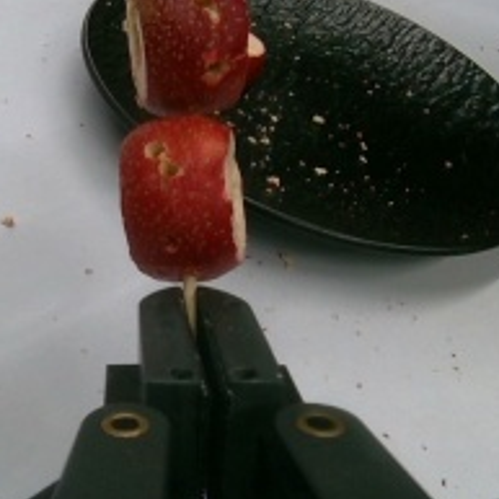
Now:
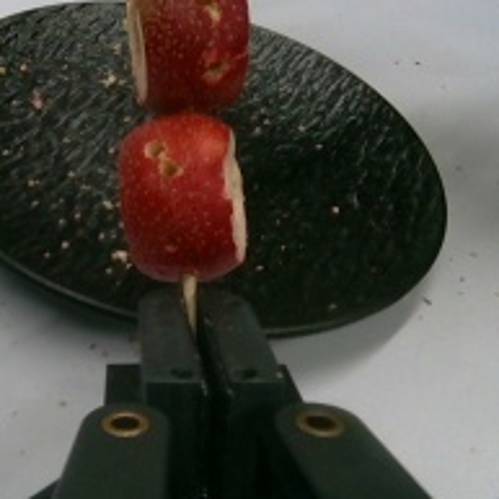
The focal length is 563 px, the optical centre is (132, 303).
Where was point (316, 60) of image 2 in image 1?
[421, 35]
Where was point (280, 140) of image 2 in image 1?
[390, 103]
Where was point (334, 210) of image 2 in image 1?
[447, 164]
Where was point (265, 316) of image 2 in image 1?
[408, 238]
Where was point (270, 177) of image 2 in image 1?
[385, 132]
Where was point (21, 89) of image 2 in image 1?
hidden
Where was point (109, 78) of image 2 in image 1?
hidden
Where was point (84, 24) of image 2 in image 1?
out of view
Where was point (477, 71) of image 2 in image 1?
out of view
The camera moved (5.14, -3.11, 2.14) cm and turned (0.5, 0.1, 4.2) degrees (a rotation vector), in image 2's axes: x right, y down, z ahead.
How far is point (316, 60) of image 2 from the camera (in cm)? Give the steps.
Match in image 1: (421, 35)
Lens distortion: small
Without the rotation = (421, 35) rotated by (-0.5, -0.1, -4.2) degrees = (398, 21)
Disparity in x = 398 - 316 = 82 px
Pixels from centre = 398 - 132 = 266 px
Depth = (focal length · move right - pixels from centre · move ahead) / disparity = (563 · 5.14 - 266 · 2.14) / 82 = (2893.82 - 569.24) / 82 = 2324.58 / 82 = 28.3 cm
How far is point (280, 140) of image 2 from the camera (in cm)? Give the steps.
Match in image 1: (390, 103)
Lens distortion: small
Without the rotation = (390, 103) rotated by (-0.5, -0.1, -4.2) degrees = (373, 90)
Disparity in x = 373 - 280 = 93 px
Pixels from centre = 373 - 132 = 241 px
Depth = (focal length · move right - pixels from centre · move ahead) / disparity = (563 · 5.14 - 241 · 2.14) / 93 = (2893.82 - 515.74) / 93 = 2378.08 / 93 = 25.6 cm
